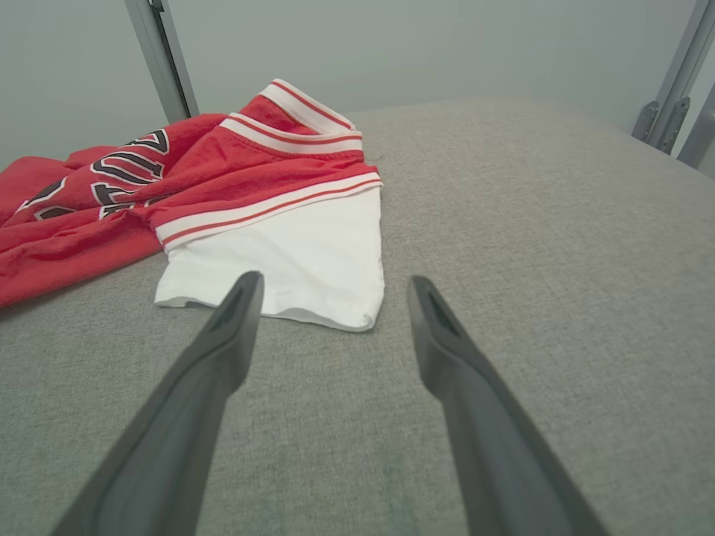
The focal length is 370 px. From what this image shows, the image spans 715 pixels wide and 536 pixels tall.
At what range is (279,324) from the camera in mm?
195

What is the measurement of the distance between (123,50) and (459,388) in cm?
78.7

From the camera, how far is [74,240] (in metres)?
0.214

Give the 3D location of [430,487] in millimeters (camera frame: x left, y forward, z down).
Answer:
(-28, 144, 86)

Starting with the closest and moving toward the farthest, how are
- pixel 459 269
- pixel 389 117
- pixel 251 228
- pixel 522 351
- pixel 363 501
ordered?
1. pixel 363 501
2. pixel 522 351
3. pixel 459 269
4. pixel 251 228
5. pixel 389 117

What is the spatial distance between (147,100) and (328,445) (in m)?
0.742

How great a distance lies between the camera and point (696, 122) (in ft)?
2.499

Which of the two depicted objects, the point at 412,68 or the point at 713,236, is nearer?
the point at 713,236

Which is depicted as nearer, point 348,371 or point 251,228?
point 348,371

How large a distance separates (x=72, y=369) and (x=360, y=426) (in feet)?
0.490

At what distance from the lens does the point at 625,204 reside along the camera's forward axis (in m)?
0.273

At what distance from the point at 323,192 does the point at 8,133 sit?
770 mm

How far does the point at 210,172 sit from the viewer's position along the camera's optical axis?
0.883 feet

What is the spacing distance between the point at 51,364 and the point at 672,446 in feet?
0.958

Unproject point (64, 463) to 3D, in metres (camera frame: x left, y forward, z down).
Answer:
(0.128, 0.148, 0.086)

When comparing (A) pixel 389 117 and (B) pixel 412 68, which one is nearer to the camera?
(A) pixel 389 117

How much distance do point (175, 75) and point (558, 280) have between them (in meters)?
0.730

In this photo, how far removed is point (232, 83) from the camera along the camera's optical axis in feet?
2.197

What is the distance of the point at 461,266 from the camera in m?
0.228

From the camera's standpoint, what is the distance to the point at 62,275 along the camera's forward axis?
0.204 meters

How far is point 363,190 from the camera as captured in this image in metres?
0.278

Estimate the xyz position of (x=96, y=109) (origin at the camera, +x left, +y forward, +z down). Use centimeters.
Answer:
(49.3, 64.7, -30.0)

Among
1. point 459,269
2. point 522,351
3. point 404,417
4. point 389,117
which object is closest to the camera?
point 404,417
